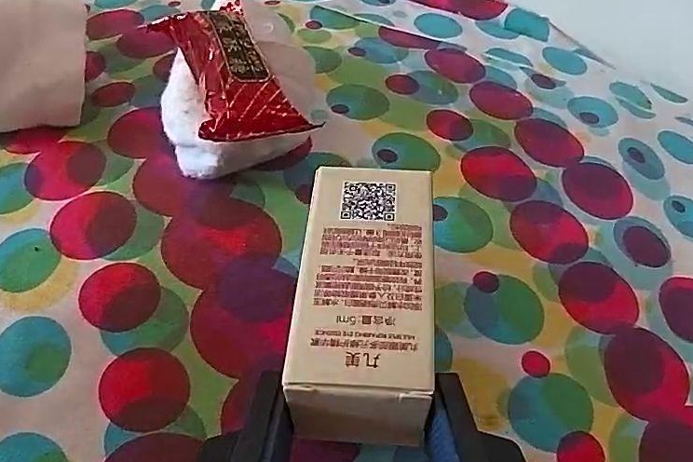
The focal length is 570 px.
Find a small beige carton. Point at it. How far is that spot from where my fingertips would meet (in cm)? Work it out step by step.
Where the fingertips would meet: pixel (362, 401), depth: about 12.9 cm
Small beige carton: pixel (369, 302), depth: about 11.5 cm
Forward = object depth - fingertip depth = 11.5 - 12.9 = -1.4 cm
Right of the fingertips: about 0.1 cm
Down from the fingertips: about -2.5 cm
Total distance = sqrt(forward^2 + right^2 + down^2) = sqrt((-1.4)^2 + 0.1^2 + (-2.5)^2) = 2.9 cm
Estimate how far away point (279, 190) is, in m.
0.18
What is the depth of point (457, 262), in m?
0.17
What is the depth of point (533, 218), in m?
0.19
